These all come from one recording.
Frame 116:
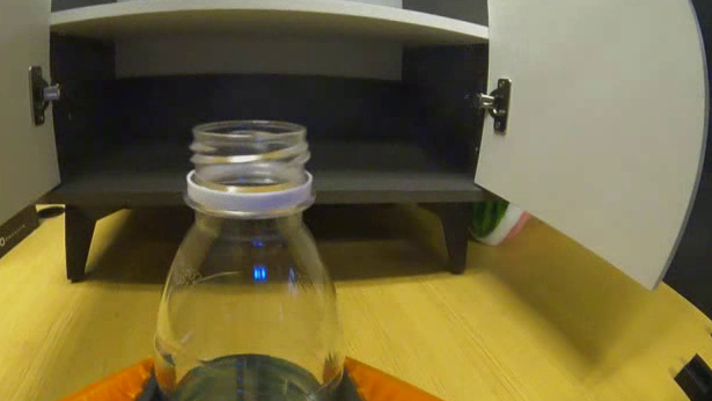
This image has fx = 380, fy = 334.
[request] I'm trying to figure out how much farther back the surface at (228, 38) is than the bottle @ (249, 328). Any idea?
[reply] 369 mm
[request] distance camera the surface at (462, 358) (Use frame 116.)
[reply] 307 mm
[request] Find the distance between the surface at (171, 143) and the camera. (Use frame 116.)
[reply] 455 mm
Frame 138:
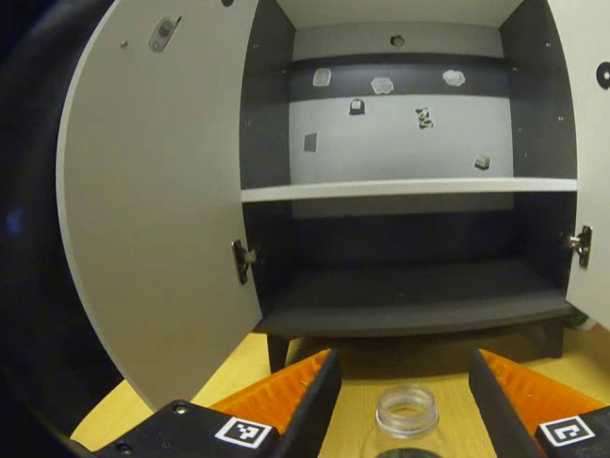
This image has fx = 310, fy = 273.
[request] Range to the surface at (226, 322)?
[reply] 328 mm
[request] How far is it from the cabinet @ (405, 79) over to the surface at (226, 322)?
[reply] 584 mm
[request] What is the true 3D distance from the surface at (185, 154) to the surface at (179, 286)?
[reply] 137 mm
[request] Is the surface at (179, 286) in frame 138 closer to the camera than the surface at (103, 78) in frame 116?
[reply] yes
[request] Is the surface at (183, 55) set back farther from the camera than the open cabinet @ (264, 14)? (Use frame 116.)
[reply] yes
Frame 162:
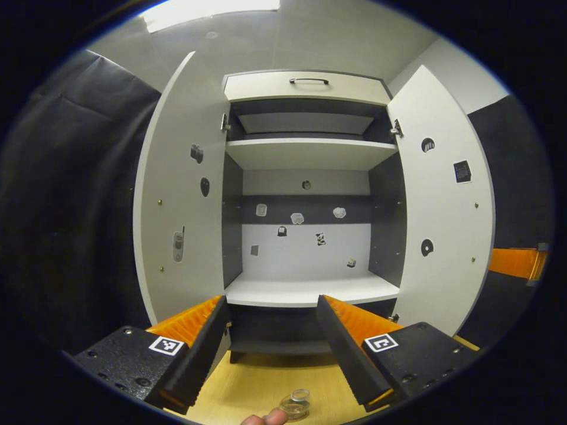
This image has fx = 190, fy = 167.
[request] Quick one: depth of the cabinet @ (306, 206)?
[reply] 670 mm
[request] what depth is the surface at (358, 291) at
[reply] 441 mm
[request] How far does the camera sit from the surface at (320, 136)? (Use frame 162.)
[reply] 686 mm
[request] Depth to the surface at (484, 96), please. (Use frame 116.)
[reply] 356 mm
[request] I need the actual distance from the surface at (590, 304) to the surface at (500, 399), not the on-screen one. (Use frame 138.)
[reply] 300 mm
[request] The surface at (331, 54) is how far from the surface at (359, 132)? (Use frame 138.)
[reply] 220 mm
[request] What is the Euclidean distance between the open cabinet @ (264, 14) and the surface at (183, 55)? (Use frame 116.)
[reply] 222 mm
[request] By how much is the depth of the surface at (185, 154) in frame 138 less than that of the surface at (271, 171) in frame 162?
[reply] 409 mm
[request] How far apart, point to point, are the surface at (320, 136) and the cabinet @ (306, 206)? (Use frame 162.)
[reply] 325 mm
